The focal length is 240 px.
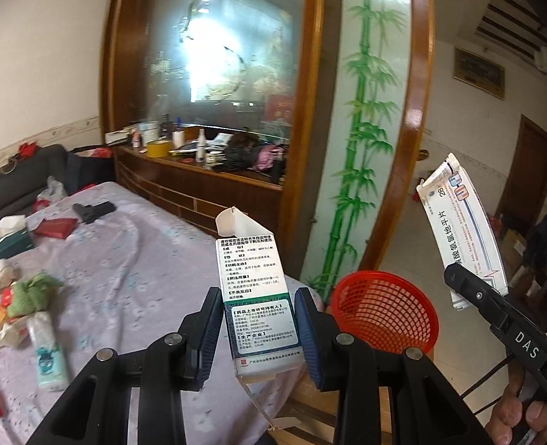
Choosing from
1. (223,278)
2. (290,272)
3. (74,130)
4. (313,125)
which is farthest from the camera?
(74,130)

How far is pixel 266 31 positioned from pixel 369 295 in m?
0.828

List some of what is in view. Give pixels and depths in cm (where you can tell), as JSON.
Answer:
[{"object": "wooden cabinet shelf", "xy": [200, 170], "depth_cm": 71.6}, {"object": "yellow tape roll", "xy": [157, 149], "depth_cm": 80.1}, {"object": "bed", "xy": [139, 254], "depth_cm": 45.5}, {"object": "crumpled green cloth", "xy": [33, 294]}, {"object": "red packet", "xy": [55, 228]}, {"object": "green tissue pack", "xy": [12, 241]}]

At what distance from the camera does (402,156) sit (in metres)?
0.428

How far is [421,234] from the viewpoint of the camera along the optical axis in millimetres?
2417

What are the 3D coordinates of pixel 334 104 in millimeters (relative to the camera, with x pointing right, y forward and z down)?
(175, 595, -334)

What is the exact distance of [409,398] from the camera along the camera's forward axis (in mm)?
45

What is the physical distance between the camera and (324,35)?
42.2 cm

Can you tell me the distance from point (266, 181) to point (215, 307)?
575 millimetres

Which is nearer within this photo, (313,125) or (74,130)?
(313,125)

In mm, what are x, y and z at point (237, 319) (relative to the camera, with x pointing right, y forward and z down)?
(-17, 108, 48)

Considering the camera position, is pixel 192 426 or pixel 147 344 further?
pixel 147 344

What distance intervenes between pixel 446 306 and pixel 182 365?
209.3 centimetres

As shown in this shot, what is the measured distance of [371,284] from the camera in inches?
17.59

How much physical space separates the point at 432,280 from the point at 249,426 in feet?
6.916

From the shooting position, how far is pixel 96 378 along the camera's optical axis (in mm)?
43

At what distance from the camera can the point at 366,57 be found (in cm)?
48.3

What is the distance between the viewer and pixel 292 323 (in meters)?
0.110
